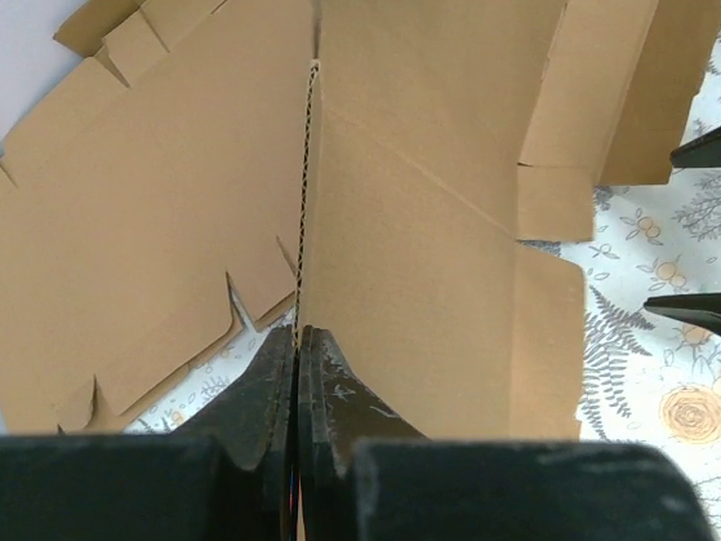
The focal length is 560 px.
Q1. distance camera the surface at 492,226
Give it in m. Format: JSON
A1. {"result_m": 0.362}

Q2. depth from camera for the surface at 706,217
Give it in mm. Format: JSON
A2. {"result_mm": 405}

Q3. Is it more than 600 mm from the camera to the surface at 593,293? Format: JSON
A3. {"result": false}

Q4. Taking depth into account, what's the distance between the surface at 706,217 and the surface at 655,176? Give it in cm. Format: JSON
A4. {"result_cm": 4.8}

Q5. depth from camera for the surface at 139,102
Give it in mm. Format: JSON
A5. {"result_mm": 571}

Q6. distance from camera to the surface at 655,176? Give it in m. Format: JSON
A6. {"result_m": 0.397}

